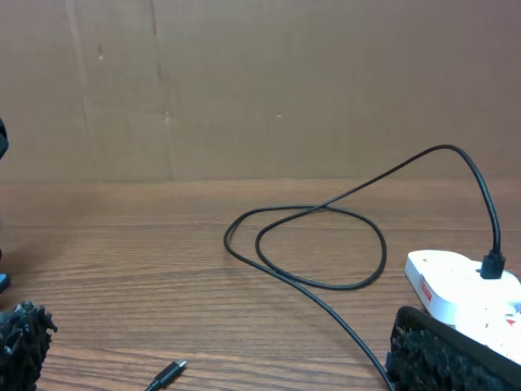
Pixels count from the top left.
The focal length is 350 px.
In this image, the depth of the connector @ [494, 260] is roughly 277 millimeters.
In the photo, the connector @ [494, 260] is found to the right of the gripper.
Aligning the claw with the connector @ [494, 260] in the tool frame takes 214 millimeters to the right and 91 millimeters down.
